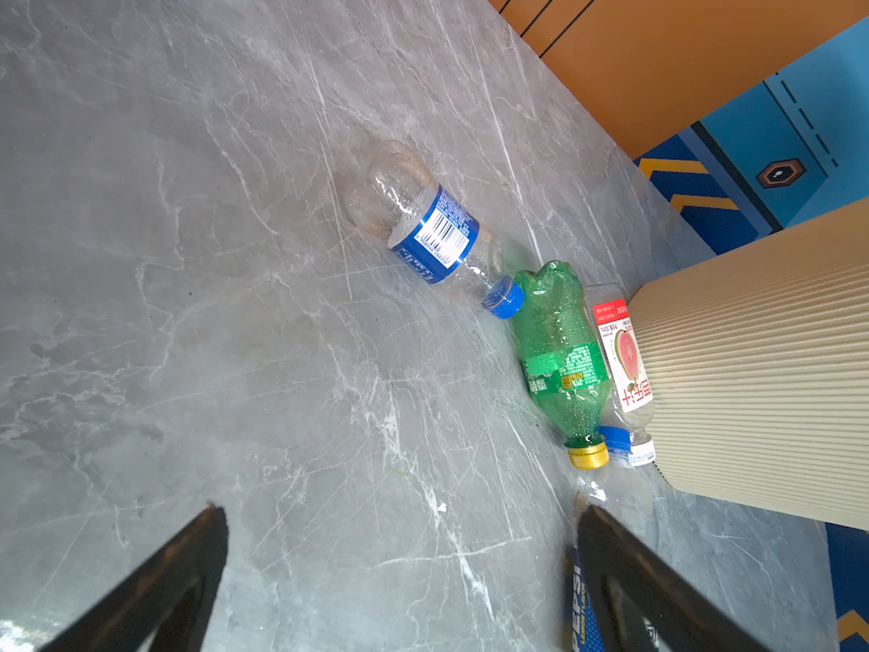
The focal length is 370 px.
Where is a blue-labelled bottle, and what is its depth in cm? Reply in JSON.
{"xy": [401, 207], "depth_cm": 23.9}
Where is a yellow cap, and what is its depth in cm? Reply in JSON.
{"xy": [589, 458], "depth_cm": 29.7}
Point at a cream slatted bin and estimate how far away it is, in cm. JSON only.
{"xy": [788, 338], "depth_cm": 27.4}
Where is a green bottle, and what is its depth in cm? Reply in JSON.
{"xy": [564, 363], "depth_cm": 28.9}
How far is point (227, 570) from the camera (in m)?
0.199
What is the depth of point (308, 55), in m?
0.298
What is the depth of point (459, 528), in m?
0.271
